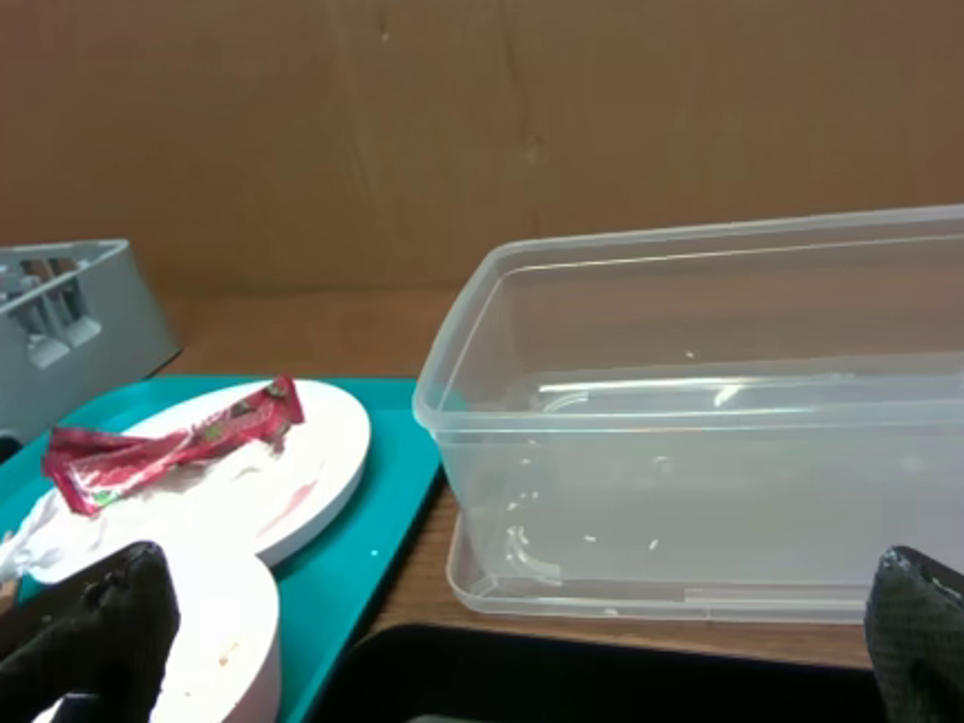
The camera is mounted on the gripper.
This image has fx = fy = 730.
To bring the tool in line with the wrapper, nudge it left.
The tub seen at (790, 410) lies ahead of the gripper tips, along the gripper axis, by 0.142 metres.
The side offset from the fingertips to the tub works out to 0.093 metres to the right.
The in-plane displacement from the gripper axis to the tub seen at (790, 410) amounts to 0.093 metres to the right and 0.061 metres down.
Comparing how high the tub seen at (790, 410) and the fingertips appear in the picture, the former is higher.
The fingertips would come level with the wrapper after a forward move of 0.251 metres.
